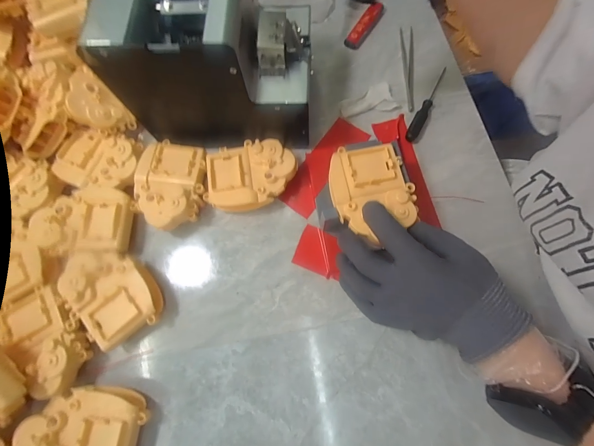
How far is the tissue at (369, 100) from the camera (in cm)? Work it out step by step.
Edges: (340, 115), (400, 105)
True size parallel to the image plane ≈ 7.7 cm
Size in pixels = √((400 - 340)² + (115 - 105)²) = 61 px
Focal length ≈ 280 px
Depth = focal length × true size / size in pixels = 280 × 7.7 / 61 = 35.3 cm
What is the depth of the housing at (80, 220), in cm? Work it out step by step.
Edges: (28, 222), (133, 219)
True size parallel to the image plane ≈ 11.3 cm
Size in pixels = √((133 - 28)² + (222 - 219)²) = 105 px
Depth = focal length × true size / size in pixels = 280 × 11.3 / 105 = 30.1 cm
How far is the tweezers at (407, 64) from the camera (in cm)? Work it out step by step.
Edges: (403, 29), (408, 111)
True size parallel to the image plane ≈ 10.6 cm
Size in pixels = √((408 - 403)² + (111 - 29)²) = 82 px
Depth = focal length × true size / size in pixels = 280 × 10.6 / 82 = 36.2 cm
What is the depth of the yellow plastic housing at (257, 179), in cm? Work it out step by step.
Edges: (206, 170), (297, 170)
True size parallel to the image plane ≈ 10.2 cm
Size in pixels = 297 - 206 = 91 px
Depth = focal length × true size / size in pixels = 280 × 10.2 / 91 = 31.4 cm
